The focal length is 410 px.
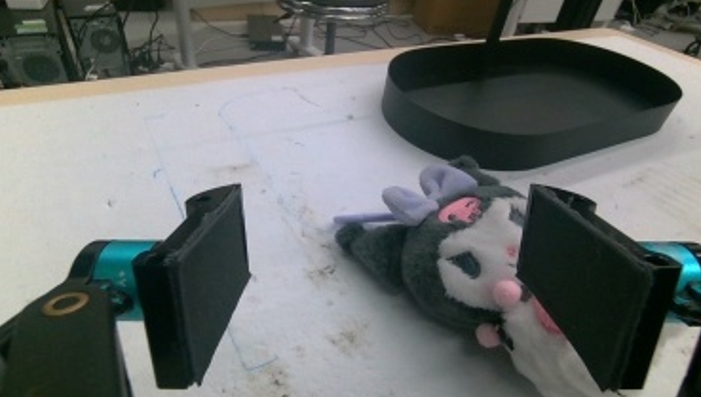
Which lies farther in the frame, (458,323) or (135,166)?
(135,166)

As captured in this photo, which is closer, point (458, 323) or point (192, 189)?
point (458, 323)

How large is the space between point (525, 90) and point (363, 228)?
0.288 meters

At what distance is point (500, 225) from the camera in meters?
0.167

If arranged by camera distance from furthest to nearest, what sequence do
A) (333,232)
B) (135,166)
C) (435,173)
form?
(135,166) > (333,232) > (435,173)

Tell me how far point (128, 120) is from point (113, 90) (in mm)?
52

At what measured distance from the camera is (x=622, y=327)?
7.3 cm

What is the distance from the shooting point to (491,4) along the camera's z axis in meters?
2.471

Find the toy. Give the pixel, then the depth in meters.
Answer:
(458, 255), 0.166 meters

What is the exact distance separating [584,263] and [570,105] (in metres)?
0.364

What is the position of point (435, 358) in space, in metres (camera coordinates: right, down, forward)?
(0.037, 0.068, 0.175)

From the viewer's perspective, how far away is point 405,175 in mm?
275

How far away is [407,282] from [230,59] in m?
1.968

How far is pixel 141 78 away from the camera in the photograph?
344 mm

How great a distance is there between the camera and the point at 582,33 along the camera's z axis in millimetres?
610

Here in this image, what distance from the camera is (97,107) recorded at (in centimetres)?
30.1

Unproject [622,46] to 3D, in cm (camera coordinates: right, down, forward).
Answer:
(37.7, -21.1, 57.4)

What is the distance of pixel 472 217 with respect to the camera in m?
0.174
